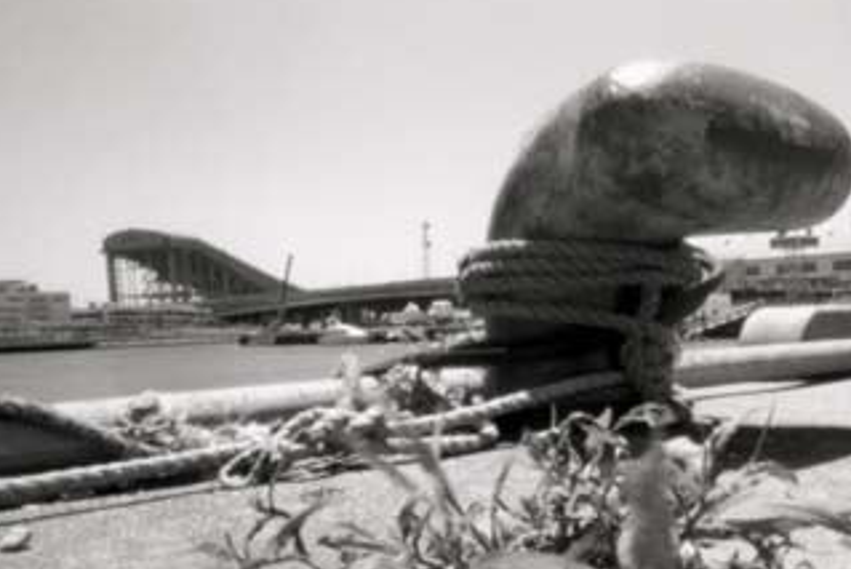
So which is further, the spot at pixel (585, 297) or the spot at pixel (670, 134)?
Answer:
the spot at pixel (585, 297)
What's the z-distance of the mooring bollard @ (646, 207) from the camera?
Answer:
about 111.5cm
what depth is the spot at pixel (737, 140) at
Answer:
about 104.6cm
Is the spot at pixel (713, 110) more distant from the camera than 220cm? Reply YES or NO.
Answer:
NO
